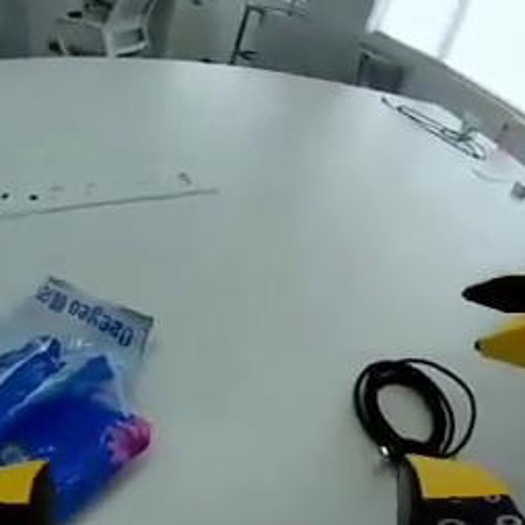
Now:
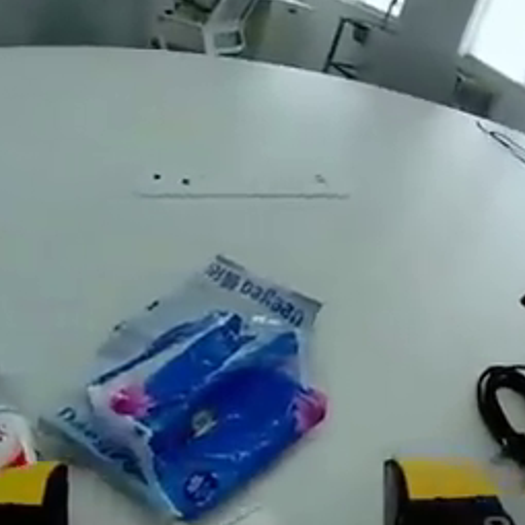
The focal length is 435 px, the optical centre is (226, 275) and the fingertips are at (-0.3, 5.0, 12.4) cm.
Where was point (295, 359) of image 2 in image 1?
[112, 384]
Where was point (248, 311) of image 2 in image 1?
[69, 335]
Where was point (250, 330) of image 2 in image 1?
[65, 356]
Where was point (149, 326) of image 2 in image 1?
out of view
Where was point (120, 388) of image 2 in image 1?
out of view
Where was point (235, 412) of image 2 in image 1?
[49, 445]
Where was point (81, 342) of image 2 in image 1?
out of view
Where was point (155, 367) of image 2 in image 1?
out of view
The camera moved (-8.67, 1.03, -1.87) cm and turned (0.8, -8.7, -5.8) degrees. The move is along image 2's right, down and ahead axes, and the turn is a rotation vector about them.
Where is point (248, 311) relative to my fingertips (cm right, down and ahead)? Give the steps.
Match in image 1: (69, 335)
Lens distortion: small
Without the rotation = (69, 335) rotated by (-0.8, 8.7, 5.8) degrees = (135, 326)
Parallax in x = 135 − 248 = -113 px
Pixels from centre = 135 − 226 = -91 px
Depth = (focal length × move right − pixels from centre × move ahead) ÷ parallax = (435 × (-8.67) − (-91) × (-1.87)) ÷ (-113) = (-3771.45 − 170.17) ÷ (-113) = -3941.62 ÷ (-113) = 34.9 cm
Right of the camera = (x − centre x) × depth ÷ focal length = (248 − 226) × 34.9 ÷ 435 = 1.8 cm
Down from the camera = (y − centre y) × depth ÷ focal length = (311 − 275) × 34.9 ÷ 435 = 2.9 cm
Offset = (right, down, depth) − fingertips = (1.8, 2.9, 34.9) − (-0.3, 5.0, 12.4) = (2.1, -2.1, 22.5) cm
Is that point where the fingertips would close? no
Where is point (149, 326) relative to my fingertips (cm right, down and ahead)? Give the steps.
Match in image 1: out of view, so can't triangulate
Estimated depth ≈ 31.4 cm
Right of the camera = (x − centre x) × depth ÷ focal length = (149 − 226) × 31.4 ÷ 435 = -5.6 cm
Down from the camera = (y − centre y) × depth ÷ focal length = (326 − 275) × 31.4 ÷ 435 = 3.7 cm
Offset = (right, down, depth) − fingertips = (-5.6, 3.7, 31.4) − (-0.3, 5.0, 12.4) = (-5.3, -1.3, 19.0) cm
Is that point where the fingertips would close? no
